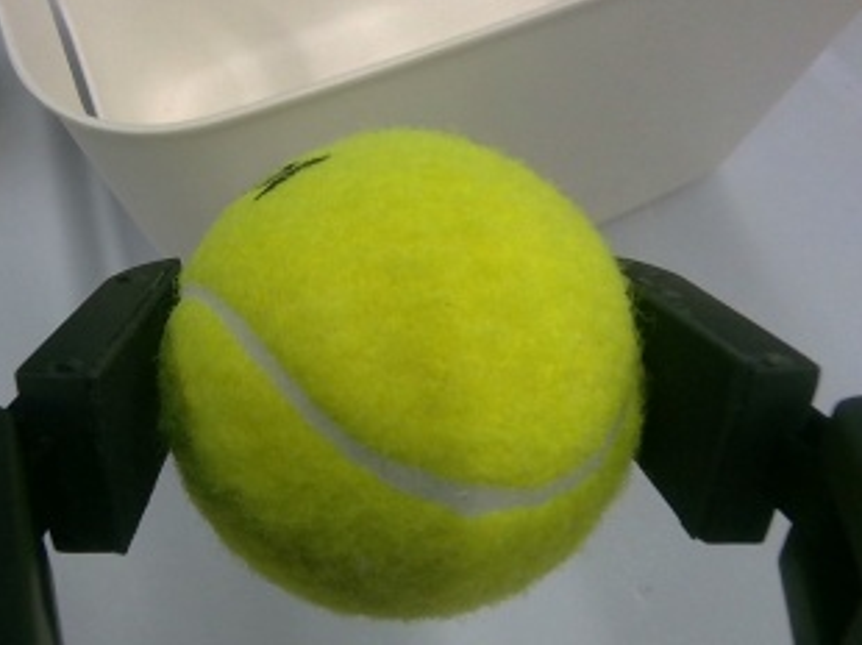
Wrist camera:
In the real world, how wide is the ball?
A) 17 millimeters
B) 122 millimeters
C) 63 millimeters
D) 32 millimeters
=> C
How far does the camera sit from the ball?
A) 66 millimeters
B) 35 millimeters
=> A
